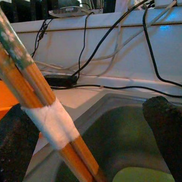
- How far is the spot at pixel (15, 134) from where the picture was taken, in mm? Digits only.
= 64
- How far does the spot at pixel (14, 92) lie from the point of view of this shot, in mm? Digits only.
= 60
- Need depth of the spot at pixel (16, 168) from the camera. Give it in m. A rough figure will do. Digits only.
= 0.06
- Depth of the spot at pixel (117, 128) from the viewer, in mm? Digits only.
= 382
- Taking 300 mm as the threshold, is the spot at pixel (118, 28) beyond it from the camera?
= yes
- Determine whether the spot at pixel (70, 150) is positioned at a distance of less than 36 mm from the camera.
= no
